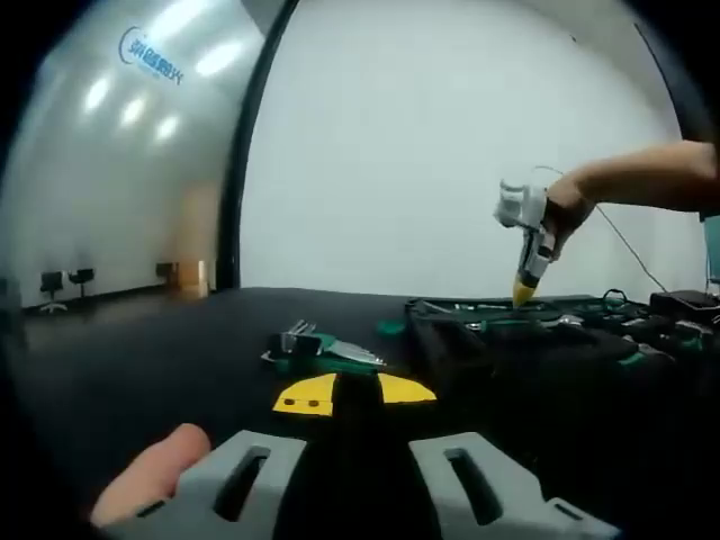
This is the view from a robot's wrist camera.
<question>Would the toolbox at column 540, row 338 be farther from the viewpoint than the spot at pixel column 430, row 81? Yes or no?</question>
<answer>No</answer>
<question>What's the z-distance of the spot at pixel column 195, row 251 from the camera? No need to be exact.</question>
<answer>Approx. 20 in</answer>
<question>the spot at pixel column 380, row 208 or the spot at pixel column 236, row 383 nearer to camera</question>
<answer>The spot at pixel column 236, row 383</answer>
